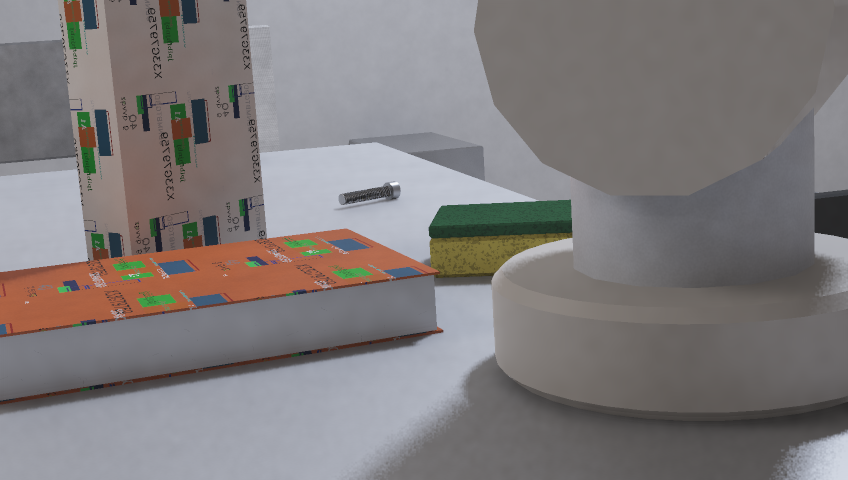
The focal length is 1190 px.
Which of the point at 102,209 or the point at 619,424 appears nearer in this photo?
the point at 619,424

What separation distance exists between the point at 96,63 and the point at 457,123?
3.968 m

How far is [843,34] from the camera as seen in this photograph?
14.34 inches

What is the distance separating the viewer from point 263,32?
2.269 m

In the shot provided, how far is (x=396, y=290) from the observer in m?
0.464

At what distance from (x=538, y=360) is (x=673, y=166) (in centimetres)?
7.6

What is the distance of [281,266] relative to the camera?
497mm

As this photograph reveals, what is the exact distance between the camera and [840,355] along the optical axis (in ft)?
1.158

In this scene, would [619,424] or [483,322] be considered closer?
[619,424]

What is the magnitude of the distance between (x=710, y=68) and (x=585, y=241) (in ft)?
0.266

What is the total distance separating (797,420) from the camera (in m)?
0.350

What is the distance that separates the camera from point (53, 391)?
42.2 cm

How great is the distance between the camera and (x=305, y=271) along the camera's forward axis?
484 mm

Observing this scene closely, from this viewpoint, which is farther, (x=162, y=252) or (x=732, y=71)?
(x=162, y=252)

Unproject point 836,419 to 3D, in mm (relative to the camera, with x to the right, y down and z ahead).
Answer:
(121, 53, 349)

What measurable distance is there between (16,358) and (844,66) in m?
0.300

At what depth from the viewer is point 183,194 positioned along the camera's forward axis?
0.575 m

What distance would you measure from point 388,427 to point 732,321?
0.356 ft

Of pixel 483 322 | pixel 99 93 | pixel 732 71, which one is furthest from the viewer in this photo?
pixel 99 93

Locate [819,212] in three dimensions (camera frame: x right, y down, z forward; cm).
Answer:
(63.8, -4.4, 191.1)

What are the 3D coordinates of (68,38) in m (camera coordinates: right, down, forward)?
(-0.165, -0.094, 0.551)

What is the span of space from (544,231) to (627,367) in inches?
8.23

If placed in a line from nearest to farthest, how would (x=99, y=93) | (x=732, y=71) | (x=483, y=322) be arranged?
(x=732, y=71) < (x=483, y=322) < (x=99, y=93)
